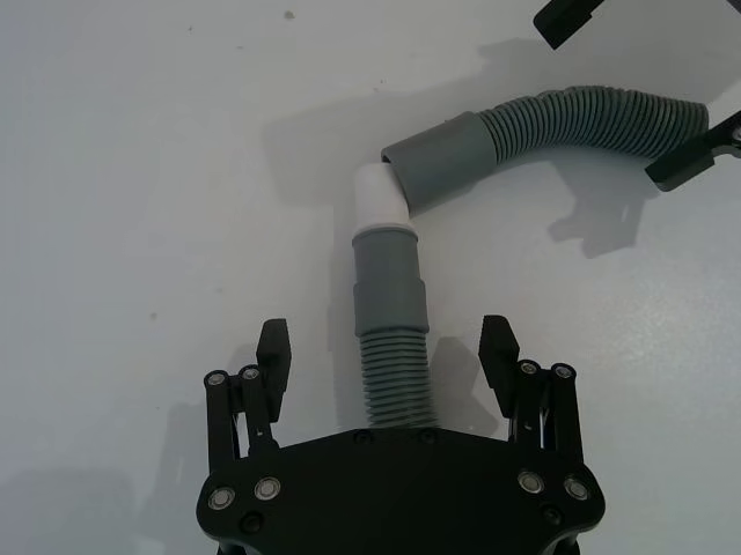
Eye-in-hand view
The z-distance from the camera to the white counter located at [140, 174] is 0.155 m.
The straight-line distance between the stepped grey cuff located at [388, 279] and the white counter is 0.095 m.
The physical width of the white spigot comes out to 0.016 m.
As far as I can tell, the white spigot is 0.143 m from the camera.
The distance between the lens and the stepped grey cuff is 0.128 m.
